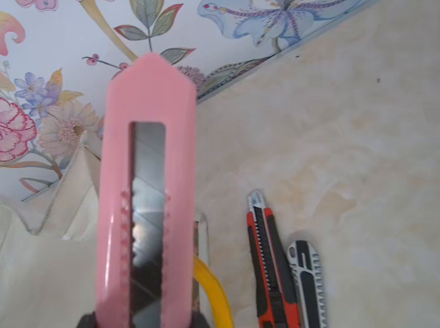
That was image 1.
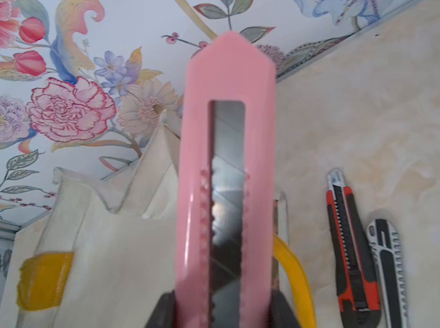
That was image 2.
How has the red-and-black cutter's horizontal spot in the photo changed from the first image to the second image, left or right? right
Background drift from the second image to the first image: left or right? left
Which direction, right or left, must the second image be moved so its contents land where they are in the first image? left
